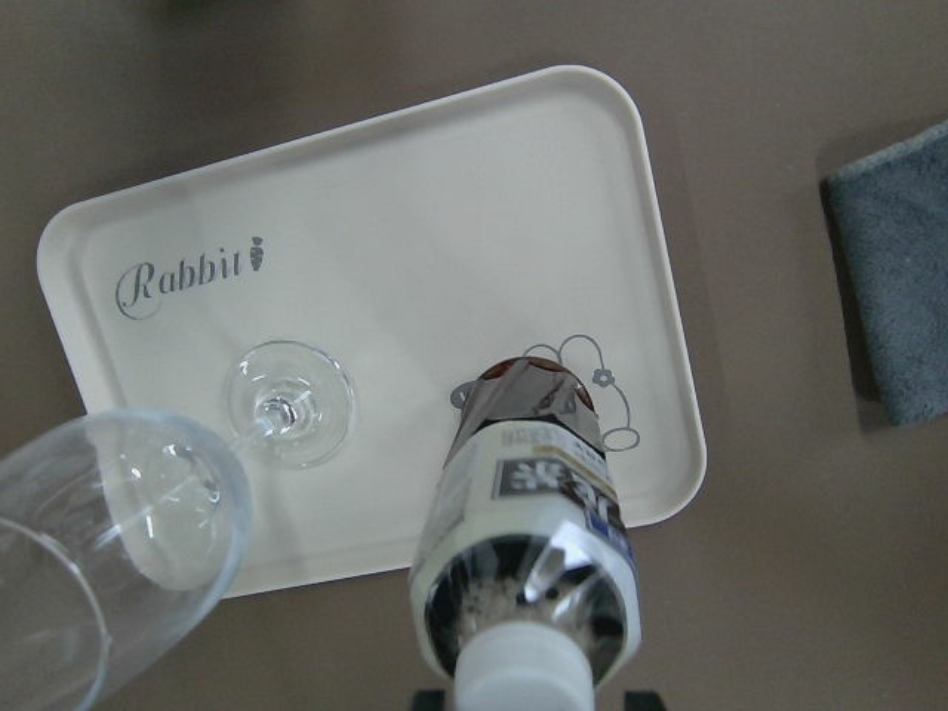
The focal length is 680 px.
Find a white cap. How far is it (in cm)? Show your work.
Pixel: (519, 665)
Edge pixels: (456, 665), (588, 665)
Size in pixels = 588 - 456 = 132 px
Actual size ≈ 3.0 cm
Depth = focal length × actual size / size in pixels = 680 × 3.0 / 132 = 15.5 cm
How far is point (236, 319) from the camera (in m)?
0.36
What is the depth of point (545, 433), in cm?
22.4
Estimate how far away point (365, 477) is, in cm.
36.6
